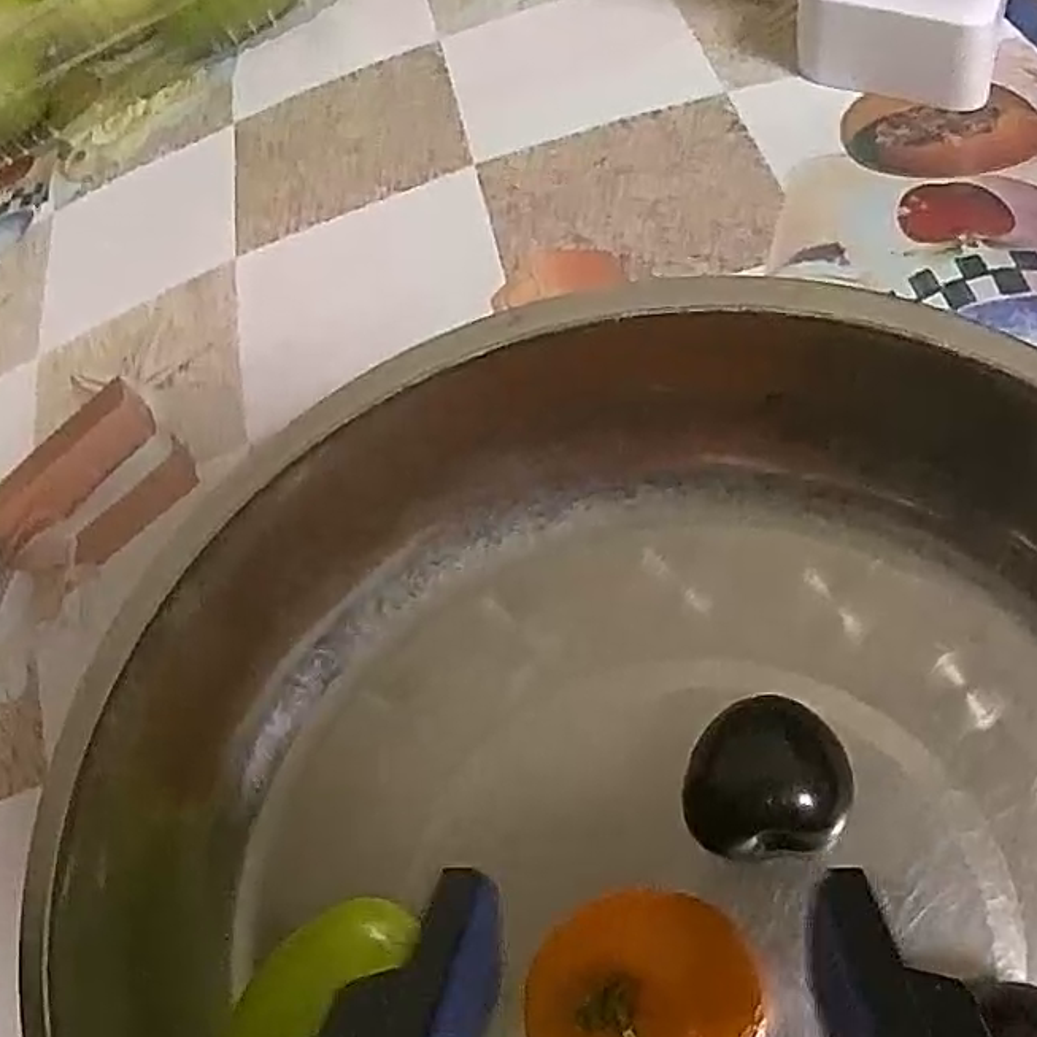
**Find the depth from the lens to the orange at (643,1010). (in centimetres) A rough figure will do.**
13 centimetres.

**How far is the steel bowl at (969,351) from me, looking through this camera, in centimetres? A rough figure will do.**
15 centimetres.

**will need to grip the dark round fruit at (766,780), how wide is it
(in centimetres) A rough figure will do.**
3 centimetres.

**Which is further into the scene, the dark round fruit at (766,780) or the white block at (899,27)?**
The white block.

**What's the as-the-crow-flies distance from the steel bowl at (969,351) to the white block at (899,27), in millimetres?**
103 millimetres.

